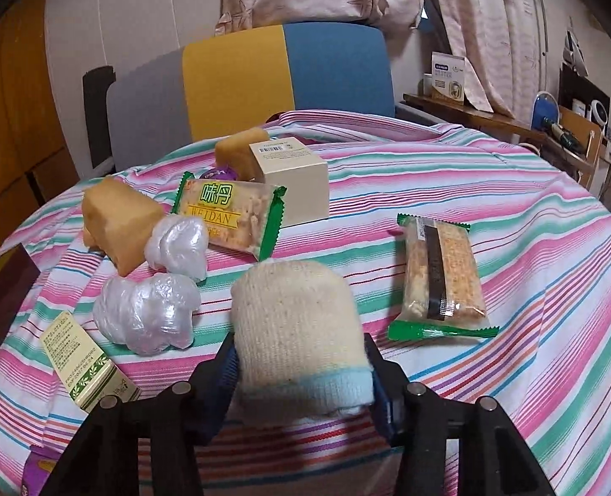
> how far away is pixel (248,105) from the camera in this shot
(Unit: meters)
About 0.769 m.
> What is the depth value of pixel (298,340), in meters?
About 0.083 m.
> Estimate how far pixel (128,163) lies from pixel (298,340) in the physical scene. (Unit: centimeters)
About 107.6 cm.
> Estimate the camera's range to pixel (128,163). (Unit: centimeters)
About 80.9 cm.
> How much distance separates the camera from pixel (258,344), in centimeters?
About 8.5 cm.
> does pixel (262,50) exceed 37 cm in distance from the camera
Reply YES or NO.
YES.
